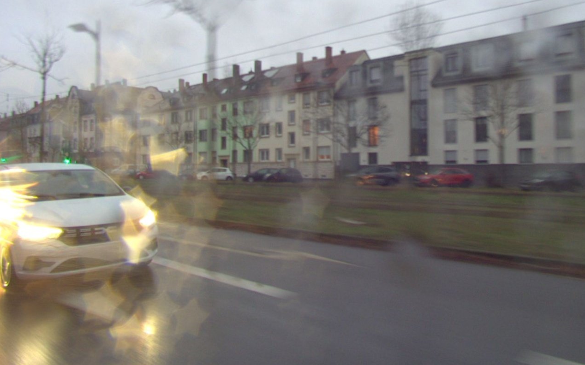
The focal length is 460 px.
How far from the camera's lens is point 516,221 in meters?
9.32

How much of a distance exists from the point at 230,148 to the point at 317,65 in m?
16.1

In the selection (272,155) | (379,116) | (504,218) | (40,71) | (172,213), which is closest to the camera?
(504,218)

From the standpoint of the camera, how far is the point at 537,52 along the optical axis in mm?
36011

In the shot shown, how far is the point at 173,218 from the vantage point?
39.4 feet

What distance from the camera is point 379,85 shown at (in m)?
46.9

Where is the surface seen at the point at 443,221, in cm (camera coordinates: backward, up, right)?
(-934, -79, 312)

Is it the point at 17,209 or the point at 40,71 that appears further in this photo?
the point at 40,71

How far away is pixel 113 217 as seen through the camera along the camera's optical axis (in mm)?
7002

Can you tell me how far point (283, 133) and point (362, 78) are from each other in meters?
12.5

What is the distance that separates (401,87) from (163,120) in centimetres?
4481

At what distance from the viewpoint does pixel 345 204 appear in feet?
48.6

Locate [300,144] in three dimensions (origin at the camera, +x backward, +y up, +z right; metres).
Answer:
(-54.37, 4.35, 1.00)

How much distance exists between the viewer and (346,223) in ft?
31.0

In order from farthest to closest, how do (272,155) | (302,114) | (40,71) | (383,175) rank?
(272,155)
(302,114)
(383,175)
(40,71)

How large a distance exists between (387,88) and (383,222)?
125 ft

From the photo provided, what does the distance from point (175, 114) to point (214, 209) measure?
206ft

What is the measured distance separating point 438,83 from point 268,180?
17891 mm

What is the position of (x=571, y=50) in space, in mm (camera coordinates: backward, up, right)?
(-34356, 10160, 22251)

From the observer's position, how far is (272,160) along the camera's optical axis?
189 feet

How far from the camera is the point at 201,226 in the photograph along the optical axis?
10988 millimetres

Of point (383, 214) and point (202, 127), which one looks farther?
point (202, 127)

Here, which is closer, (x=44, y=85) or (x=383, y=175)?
(x=44, y=85)
